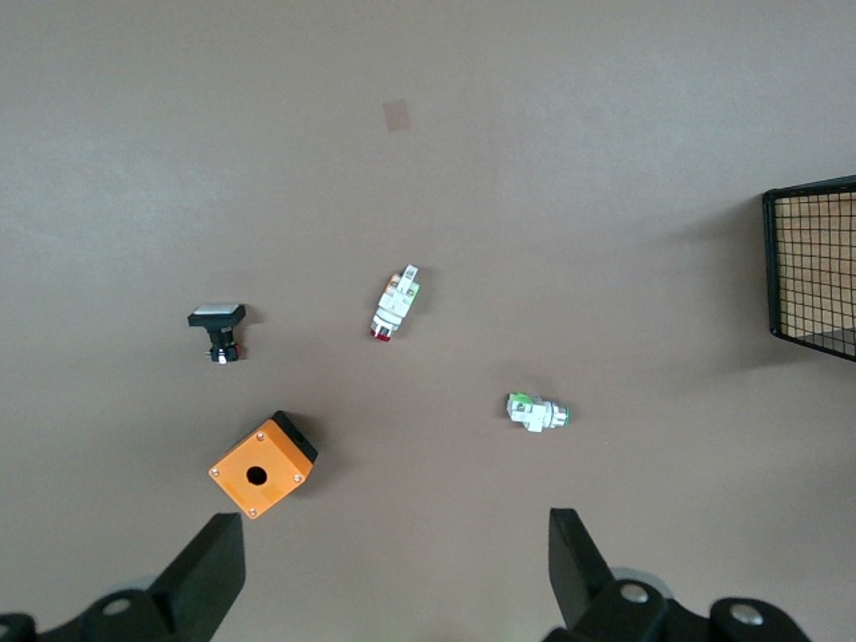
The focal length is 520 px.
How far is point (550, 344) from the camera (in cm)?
57.1
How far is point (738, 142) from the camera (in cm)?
52.9
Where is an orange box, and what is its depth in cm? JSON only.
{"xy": [262, 463], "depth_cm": 53.0}
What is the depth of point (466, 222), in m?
0.547
